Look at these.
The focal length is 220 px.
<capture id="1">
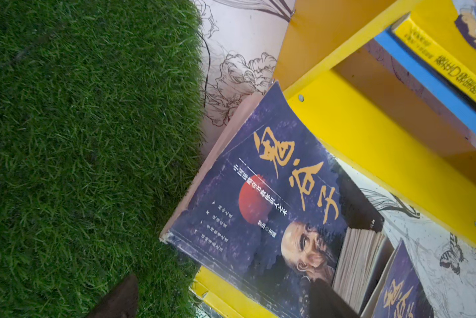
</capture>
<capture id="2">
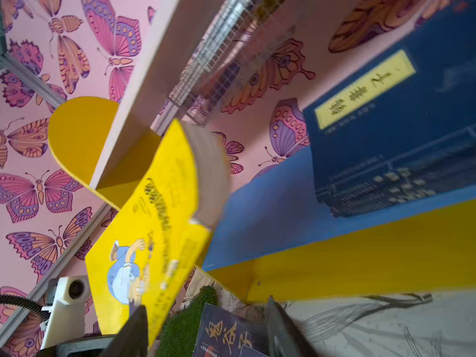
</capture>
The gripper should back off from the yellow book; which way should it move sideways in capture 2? Right
